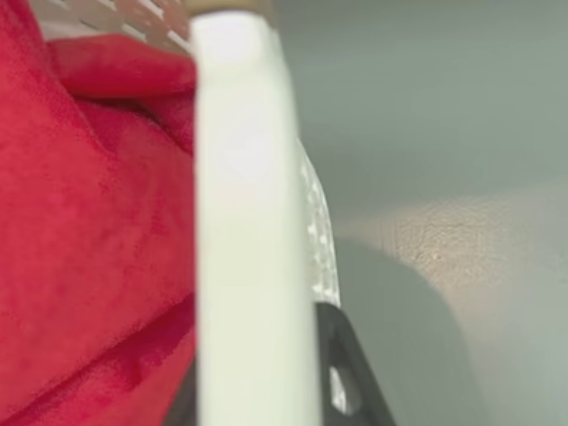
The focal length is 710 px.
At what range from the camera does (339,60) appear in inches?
9.32

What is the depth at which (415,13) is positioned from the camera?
233 millimetres

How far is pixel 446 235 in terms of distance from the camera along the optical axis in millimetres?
215

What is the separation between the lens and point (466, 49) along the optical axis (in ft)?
0.739

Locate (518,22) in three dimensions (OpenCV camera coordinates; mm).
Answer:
(71, -57, 222)

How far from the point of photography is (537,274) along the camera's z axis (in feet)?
0.675

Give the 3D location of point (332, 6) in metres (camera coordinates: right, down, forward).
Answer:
(0.016, -0.066, 0.241)

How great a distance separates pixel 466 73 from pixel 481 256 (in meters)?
0.056

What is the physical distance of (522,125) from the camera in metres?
0.216

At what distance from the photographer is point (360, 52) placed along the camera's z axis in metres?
0.235

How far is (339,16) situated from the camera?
240mm

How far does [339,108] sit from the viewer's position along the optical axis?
233mm

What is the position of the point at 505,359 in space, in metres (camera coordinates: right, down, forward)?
(0.065, 0.043, 0.203)

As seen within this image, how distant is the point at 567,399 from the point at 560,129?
0.259 ft

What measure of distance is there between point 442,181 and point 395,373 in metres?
0.060
